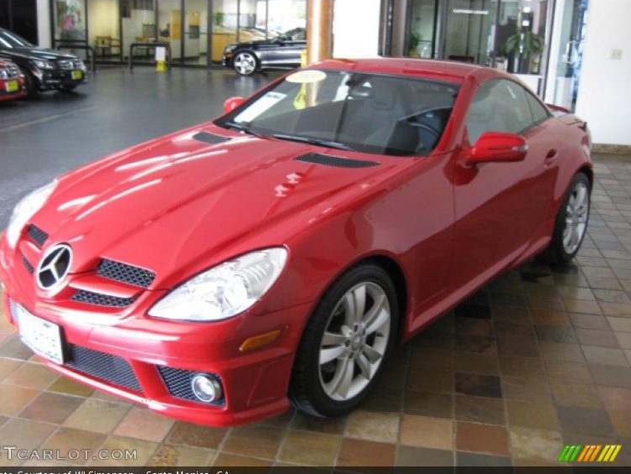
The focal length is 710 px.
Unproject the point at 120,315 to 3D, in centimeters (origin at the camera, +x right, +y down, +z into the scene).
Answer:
(-68, 27, 247)

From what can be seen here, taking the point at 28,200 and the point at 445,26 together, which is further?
the point at 445,26

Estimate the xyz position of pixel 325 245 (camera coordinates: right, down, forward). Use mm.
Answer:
(37, 31, 2645)

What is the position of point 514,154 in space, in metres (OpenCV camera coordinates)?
(0.96, -0.40, 3.42)

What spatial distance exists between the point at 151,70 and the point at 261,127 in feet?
62.4

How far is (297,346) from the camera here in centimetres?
258

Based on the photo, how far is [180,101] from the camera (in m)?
13.8

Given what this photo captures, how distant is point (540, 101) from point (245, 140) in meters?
2.13

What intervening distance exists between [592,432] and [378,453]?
36.3 inches

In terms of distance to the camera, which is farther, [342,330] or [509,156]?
[509,156]

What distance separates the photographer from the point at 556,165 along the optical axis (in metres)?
4.32

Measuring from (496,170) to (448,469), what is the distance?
163 cm

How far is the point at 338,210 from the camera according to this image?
2.77 metres

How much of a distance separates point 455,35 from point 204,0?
1327cm

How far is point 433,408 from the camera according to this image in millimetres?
3056

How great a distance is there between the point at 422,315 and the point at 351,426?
0.66m

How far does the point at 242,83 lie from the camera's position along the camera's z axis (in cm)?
1836

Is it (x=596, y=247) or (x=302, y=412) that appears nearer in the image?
(x=302, y=412)

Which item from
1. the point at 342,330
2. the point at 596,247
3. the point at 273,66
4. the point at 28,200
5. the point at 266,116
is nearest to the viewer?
the point at 342,330

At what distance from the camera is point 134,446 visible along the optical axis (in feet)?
8.95

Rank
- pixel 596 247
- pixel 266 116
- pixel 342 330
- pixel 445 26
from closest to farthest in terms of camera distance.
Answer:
1. pixel 342 330
2. pixel 266 116
3. pixel 596 247
4. pixel 445 26

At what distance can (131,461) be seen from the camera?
2638 millimetres

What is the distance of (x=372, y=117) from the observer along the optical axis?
367 cm
